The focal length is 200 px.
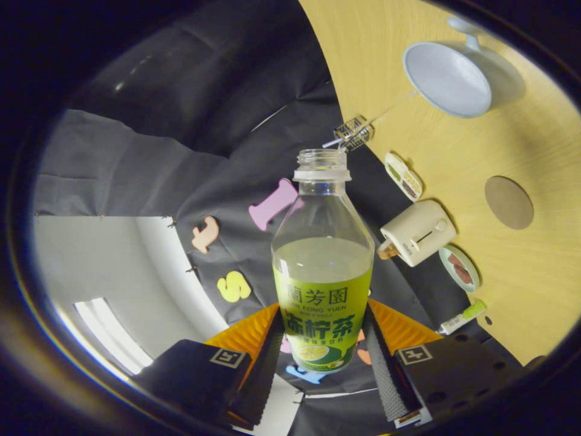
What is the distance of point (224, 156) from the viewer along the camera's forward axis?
1.01 metres

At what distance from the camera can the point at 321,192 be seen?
10.1cm

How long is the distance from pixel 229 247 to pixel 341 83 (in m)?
1.06

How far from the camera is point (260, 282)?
39.65 inches

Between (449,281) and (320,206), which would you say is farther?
(449,281)

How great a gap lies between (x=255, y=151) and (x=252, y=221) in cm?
43.9

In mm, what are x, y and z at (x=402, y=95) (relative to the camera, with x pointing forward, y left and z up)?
(261, -205, 286)

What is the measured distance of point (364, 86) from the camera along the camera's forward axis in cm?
36.3

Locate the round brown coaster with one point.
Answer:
(509, 202)

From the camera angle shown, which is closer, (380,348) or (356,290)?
(380,348)

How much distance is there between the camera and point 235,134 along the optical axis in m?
0.90

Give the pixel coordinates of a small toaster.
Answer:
(417, 231)

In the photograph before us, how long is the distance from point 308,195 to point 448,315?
0.93 meters

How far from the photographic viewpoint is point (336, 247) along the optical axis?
0.299 feet

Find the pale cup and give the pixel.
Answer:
[448,79]

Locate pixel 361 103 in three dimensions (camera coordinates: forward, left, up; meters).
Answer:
(0.476, -0.200, 0.415)

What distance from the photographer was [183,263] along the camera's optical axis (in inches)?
52.88

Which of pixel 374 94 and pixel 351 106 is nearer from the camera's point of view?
pixel 374 94

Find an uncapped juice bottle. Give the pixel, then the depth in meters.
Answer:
(322, 266), 0.089 meters

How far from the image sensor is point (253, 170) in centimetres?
100.9

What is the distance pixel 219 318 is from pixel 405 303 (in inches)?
50.35
